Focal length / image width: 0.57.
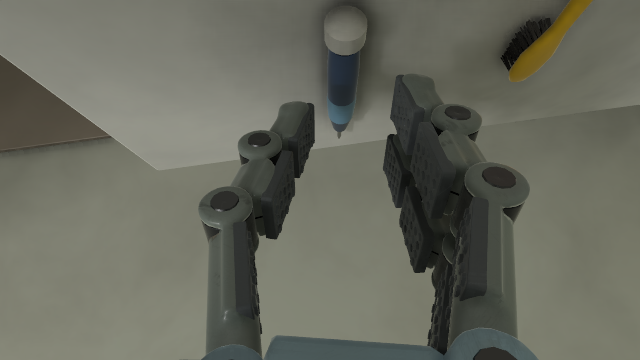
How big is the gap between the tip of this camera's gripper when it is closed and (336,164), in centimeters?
35.9

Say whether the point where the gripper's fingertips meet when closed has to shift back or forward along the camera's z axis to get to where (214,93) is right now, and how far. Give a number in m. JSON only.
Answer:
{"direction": "forward", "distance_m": 0.034}

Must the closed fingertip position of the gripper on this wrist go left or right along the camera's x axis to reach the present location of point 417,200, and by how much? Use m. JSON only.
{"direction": "right", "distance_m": 0.020}

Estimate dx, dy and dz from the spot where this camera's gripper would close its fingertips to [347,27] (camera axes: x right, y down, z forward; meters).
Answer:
(-0.003, -0.036, -0.015)

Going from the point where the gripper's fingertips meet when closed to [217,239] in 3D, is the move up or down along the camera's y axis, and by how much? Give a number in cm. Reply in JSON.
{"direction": "down", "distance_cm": 3.3}

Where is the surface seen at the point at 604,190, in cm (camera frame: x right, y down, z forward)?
(37.2, 1.4, 48.3)

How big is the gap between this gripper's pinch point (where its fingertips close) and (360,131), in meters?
0.101

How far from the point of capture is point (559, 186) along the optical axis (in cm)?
48.6

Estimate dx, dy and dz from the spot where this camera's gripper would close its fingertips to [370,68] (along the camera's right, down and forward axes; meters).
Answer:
(0.012, -0.035, 0.032)

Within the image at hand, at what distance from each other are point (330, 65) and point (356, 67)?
0.011m

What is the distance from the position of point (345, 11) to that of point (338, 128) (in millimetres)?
81

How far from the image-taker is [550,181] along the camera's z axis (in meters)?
0.488

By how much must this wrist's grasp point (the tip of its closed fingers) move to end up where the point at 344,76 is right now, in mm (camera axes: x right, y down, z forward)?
(-2, -25, 10)

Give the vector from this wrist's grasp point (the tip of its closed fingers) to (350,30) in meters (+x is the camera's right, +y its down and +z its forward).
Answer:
(-0.002, -0.035, -0.015)

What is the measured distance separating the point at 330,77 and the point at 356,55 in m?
0.018

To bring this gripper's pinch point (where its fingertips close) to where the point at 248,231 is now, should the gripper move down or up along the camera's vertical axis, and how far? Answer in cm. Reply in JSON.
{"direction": "down", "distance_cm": 3.2}

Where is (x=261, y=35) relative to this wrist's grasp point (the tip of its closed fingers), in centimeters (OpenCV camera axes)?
(-3.5, -3.9, 0.0)

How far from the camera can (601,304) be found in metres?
0.441

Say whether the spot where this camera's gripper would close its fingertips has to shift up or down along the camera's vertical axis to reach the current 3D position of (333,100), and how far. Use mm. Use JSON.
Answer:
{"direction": "up", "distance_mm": 20}

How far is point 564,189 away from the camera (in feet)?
1.589
